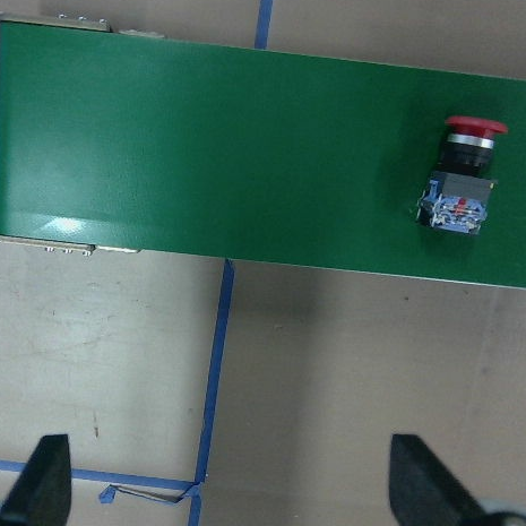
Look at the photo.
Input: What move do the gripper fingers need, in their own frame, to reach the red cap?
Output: Right 0.181 m, then up 0.123 m, then forward 0.218 m.
